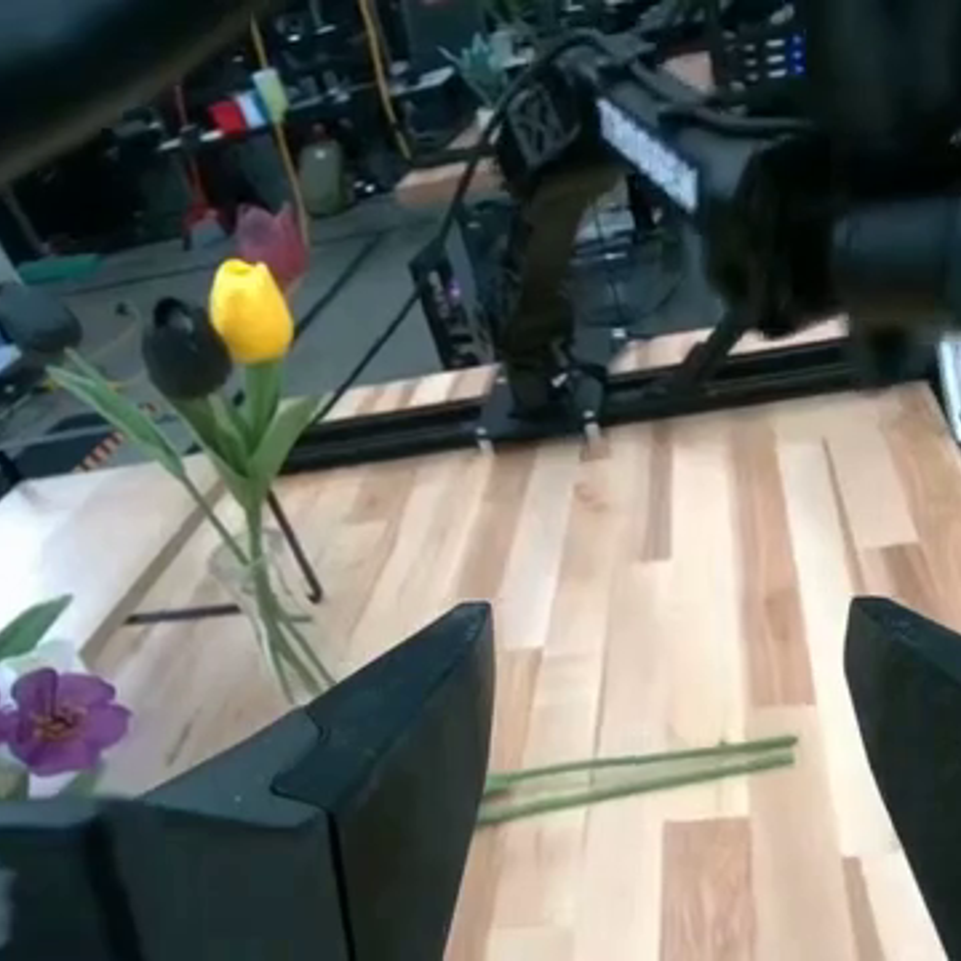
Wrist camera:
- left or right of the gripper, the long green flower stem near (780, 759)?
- Right
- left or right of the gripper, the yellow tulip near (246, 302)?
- Left
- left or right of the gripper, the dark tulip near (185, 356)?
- Left
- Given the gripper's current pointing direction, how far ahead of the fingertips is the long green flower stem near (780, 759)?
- About 30.4cm
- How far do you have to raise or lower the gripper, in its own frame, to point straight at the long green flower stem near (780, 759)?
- Down by 25.0cm
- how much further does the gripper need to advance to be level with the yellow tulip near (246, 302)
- About 28.9cm
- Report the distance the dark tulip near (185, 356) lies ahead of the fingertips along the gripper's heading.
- About 26.0cm
